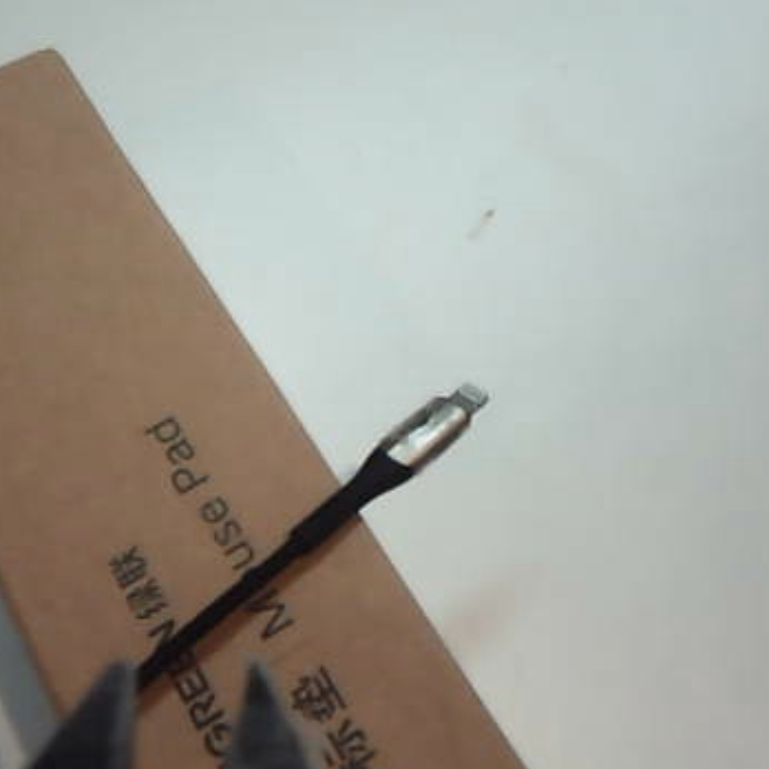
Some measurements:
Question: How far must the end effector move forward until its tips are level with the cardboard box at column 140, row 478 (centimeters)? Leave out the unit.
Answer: 8.9

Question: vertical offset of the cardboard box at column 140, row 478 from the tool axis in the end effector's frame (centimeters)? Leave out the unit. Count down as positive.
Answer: 4.6

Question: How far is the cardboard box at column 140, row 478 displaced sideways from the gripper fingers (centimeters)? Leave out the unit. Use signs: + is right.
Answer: -2.0

